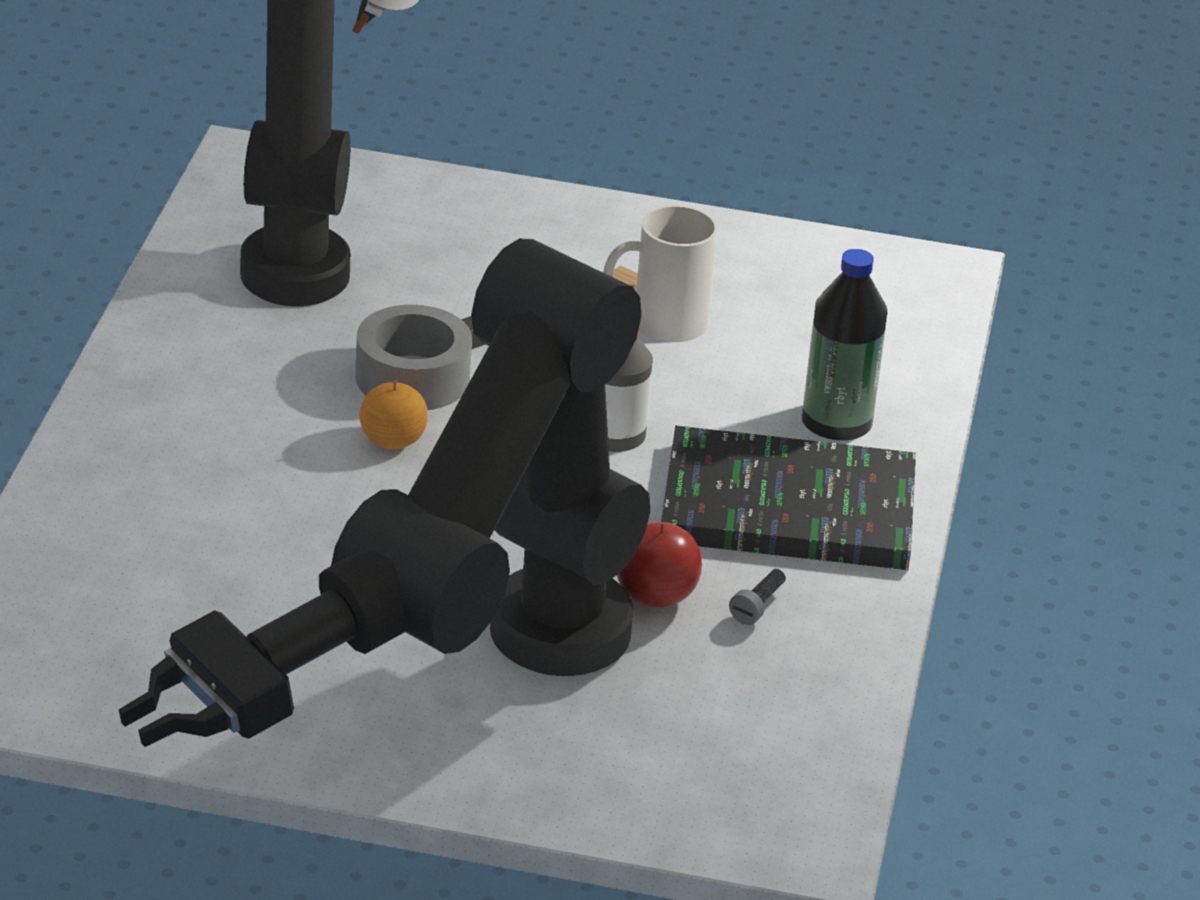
| width of the bottle seen at 845,352 | 0.07m |
| the mug seen at 673,271–the book seen at 792,497 distance | 0.30m |
